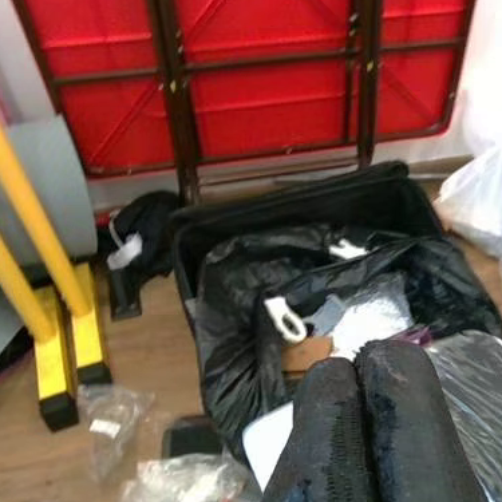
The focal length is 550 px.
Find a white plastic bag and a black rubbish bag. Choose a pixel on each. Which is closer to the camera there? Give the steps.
White plastic bag: at (489, 202), depth ≈ 125.4 cm
Black rubbish bag: at (289, 263), depth ≈ 98.7 cm
Compare the depths: 98.7 < 125.4
Answer: black rubbish bag
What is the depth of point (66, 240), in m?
0.995
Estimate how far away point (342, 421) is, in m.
0.080
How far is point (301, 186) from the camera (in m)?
0.962
